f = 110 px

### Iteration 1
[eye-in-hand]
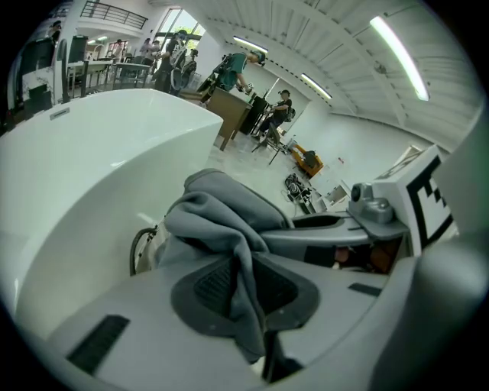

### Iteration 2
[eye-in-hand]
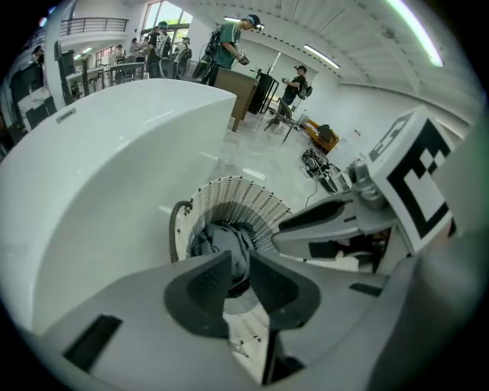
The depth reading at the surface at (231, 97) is 0.51 m.
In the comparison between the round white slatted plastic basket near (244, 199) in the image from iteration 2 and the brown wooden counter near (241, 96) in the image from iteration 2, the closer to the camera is the round white slatted plastic basket.
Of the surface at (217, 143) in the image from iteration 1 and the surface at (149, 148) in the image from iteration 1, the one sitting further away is the surface at (217, 143) in the image from iteration 1.
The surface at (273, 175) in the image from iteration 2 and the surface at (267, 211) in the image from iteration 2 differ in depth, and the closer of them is the surface at (267, 211) in the image from iteration 2.
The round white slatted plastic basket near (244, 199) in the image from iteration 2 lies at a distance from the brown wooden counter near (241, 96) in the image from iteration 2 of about 1.39 m.
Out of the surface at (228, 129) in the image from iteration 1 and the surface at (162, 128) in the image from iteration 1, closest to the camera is the surface at (162, 128) in the image from iteration 1.
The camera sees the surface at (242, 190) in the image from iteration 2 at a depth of 0.43 m.
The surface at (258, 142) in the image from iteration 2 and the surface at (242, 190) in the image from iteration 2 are 1.35 m apart.
